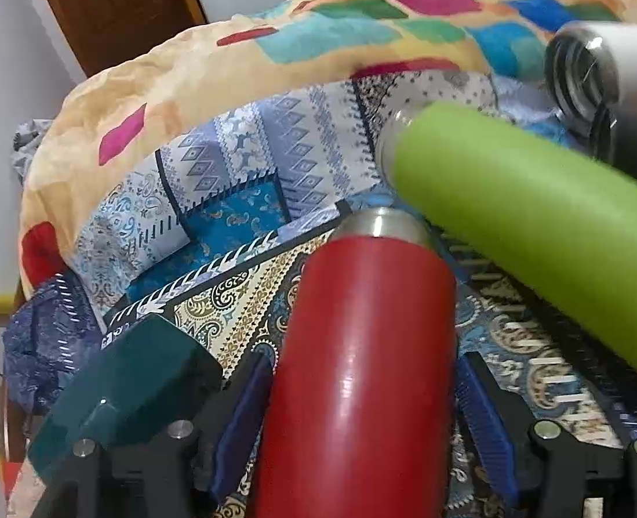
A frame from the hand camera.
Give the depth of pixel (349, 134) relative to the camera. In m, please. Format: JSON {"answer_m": 0.368}
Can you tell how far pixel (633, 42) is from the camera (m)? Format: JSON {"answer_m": 0.124}
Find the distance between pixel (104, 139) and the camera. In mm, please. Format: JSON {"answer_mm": 421}
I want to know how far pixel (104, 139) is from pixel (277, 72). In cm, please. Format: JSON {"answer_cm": 26.9}
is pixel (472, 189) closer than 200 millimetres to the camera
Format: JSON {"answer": true}
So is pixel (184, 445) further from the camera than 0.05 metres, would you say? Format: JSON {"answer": true}
